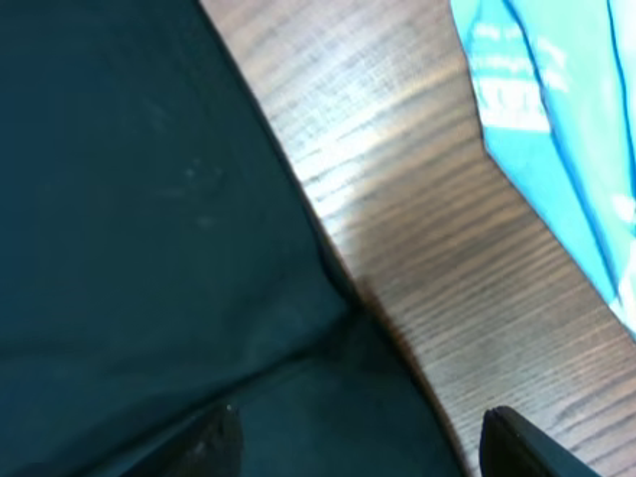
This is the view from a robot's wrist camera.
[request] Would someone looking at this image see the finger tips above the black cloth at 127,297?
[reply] no
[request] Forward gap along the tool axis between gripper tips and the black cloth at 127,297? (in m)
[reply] 0.125 m
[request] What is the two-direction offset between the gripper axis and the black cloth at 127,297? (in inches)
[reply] 4.4 in to the left, 1.6 in down
